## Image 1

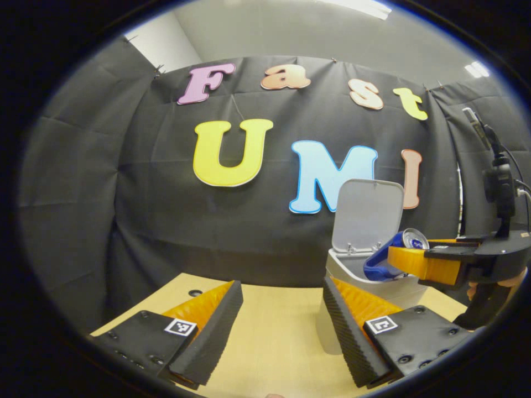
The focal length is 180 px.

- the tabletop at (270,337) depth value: 329 mm
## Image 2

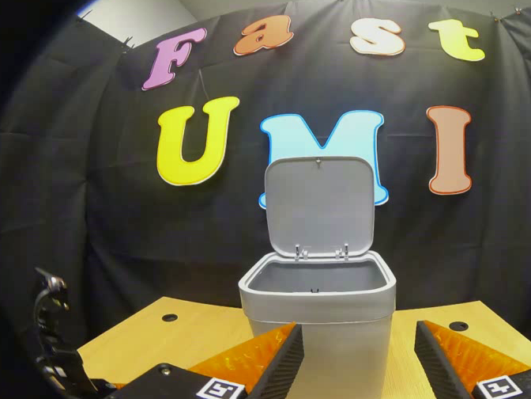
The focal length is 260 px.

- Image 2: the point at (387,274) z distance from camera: 292 mm
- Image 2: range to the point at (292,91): 678 mm
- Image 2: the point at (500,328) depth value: 343 mm
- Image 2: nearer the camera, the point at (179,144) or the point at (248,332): the point at (248,332)
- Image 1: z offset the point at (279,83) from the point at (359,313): 578 mm
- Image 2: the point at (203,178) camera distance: 752 mm
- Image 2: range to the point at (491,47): 459 mm
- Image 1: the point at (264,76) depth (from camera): 656 mm
